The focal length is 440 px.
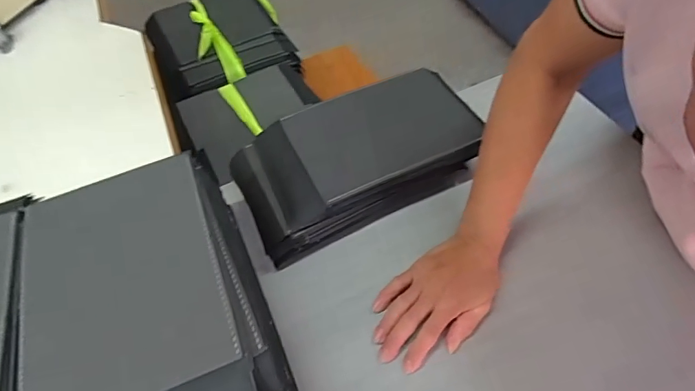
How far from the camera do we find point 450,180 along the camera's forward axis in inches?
23.47

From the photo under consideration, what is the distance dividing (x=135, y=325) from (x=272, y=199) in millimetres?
194

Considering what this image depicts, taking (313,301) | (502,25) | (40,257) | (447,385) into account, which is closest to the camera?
(40,257)

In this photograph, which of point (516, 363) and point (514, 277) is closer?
point (516, 363)

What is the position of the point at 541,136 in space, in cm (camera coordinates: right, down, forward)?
(19.8, -6.0, 45.1)

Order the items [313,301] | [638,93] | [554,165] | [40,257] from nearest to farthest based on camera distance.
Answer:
[638,93] < [40,257] < [313,301] < [554,165]

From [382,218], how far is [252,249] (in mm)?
171

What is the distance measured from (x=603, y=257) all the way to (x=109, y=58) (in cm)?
77.1

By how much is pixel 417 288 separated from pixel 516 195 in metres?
0.146

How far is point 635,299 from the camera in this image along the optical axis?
484mm

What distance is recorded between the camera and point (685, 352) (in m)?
0.440

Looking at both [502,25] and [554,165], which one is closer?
[554,165]

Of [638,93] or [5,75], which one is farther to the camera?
[5,75]

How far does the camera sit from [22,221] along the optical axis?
406 mm

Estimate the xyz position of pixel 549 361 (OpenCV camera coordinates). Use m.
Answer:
(0.214, 0.176, 0.469)

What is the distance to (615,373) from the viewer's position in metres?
0.449

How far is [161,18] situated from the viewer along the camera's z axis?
3.418ft

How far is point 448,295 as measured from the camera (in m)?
0.478

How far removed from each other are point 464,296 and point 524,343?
8.4 cm

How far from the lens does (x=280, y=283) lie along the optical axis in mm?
527

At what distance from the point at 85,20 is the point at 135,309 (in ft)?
1.826

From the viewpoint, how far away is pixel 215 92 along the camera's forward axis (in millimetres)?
868

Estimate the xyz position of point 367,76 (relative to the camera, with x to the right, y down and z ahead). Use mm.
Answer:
(78, -458, 1695)
